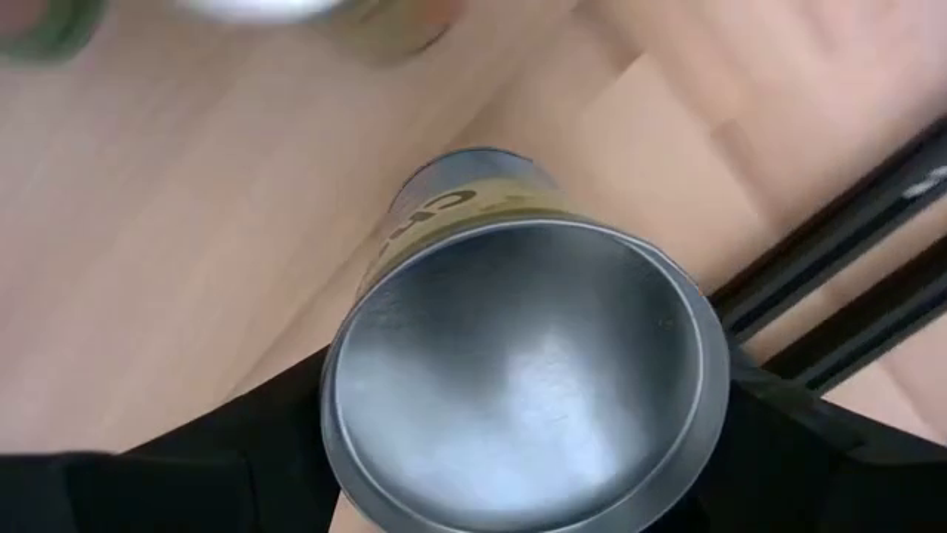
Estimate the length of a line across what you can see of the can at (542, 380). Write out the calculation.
True size ≈ 6.5 cm
Edge pixels: (357, 303), (711, 451)
Size in pixels = √((711 − 357)² + (451 − 303)²) = 384 px
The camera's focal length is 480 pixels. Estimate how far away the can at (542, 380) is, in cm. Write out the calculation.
Depth = focal length × true size ÷ size in pixels = 480 × 6.5 ÷ 384 = 8.1 cm
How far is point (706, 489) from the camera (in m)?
0.09
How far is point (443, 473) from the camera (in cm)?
8.2
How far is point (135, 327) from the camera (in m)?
0.20
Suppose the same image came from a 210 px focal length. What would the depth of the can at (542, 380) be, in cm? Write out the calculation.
Depth = focal length × true size ÷ size in pixels = 210 × 6.5 ÷ 384 = 3.6 cm
